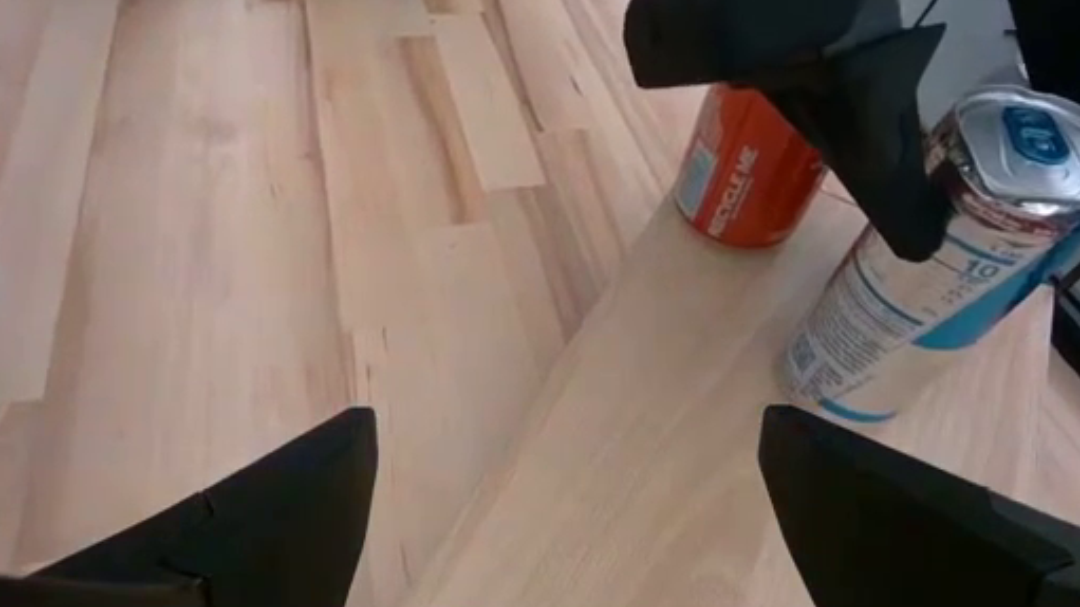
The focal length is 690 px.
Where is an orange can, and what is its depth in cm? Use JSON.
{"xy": [747, 161], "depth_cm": 30.2}
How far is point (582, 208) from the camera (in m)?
0.42
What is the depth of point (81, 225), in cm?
38.2
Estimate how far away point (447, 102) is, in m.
0.48
